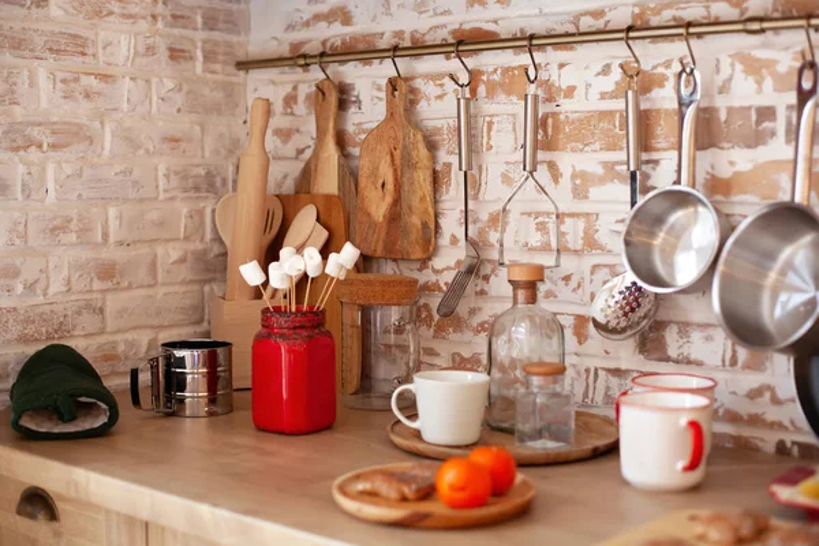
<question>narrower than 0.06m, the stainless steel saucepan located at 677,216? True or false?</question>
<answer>False.</answer>
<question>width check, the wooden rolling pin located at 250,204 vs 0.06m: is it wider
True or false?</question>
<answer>False.</answer>
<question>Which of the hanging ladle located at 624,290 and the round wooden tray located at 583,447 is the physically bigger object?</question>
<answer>The hanging ladle.</answer>
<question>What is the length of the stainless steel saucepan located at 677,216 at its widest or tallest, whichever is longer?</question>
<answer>0.3m.</answer>
